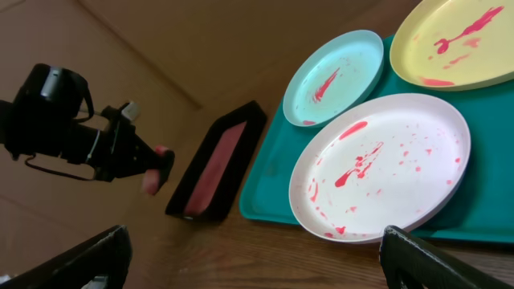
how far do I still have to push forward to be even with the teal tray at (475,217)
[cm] approx. 8.3cm
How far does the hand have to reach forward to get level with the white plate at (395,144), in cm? approx. 17.8cm
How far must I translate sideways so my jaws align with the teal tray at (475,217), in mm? 166mm to the right
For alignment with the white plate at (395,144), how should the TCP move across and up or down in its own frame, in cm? 14.8cm to the right, then 4.3cm down
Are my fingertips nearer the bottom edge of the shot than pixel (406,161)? yes
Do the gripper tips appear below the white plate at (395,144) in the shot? yes
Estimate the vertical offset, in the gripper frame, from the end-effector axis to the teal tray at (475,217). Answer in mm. 61mm down
